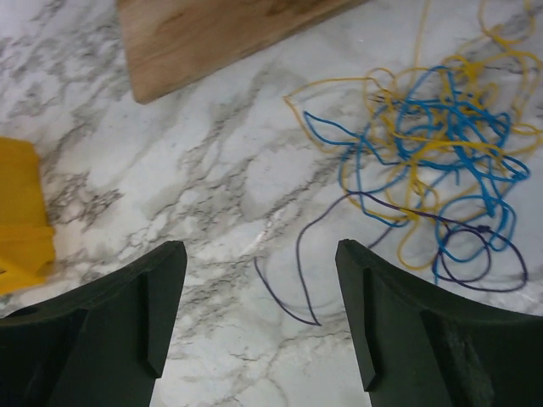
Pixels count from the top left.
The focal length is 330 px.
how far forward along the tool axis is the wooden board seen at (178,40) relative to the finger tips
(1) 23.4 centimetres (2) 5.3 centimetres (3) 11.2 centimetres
1
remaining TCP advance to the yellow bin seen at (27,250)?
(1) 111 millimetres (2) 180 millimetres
1
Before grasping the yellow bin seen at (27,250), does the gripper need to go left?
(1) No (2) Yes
2
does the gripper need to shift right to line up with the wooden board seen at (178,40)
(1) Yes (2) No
2
